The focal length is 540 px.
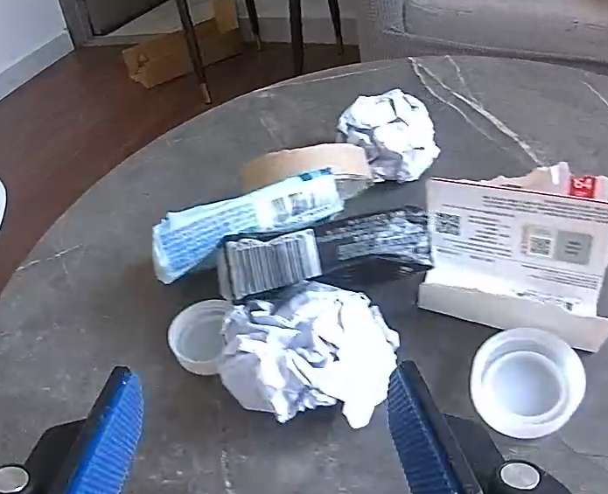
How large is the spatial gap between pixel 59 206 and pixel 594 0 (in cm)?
132.2

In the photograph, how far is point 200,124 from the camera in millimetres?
343

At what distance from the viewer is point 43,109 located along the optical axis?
5.655ft

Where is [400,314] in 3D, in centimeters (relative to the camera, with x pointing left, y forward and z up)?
(-3.8, 20.8, -2.6)

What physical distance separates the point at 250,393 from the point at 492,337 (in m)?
0.10

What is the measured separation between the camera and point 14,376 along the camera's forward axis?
202mm

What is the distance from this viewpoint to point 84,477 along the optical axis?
3.11 inches

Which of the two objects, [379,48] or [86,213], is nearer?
[86,213]

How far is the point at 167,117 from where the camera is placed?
1495mm

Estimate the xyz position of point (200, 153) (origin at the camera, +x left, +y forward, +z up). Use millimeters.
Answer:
(62, 316, 56)

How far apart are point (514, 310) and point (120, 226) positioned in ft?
0.65

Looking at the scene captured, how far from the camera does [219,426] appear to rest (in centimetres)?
18.0

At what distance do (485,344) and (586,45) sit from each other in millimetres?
929

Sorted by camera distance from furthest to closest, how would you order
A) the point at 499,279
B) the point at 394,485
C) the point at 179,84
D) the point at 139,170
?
the point at 179,84, the point at 139,170, the point at 499,279, the point at 394,485

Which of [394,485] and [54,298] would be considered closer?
[394,485]

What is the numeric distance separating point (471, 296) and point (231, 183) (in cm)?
14.9

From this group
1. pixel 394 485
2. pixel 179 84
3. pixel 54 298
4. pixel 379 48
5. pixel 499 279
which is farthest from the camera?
pixel 179 84

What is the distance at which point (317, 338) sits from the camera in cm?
15.7

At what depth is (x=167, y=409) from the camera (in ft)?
0.61

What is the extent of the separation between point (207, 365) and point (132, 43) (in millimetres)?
2232

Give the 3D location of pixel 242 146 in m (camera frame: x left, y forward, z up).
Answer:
(0.036, 0.315, 0.060)

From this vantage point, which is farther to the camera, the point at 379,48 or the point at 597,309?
the point at 379,48

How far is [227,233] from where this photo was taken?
0.18m
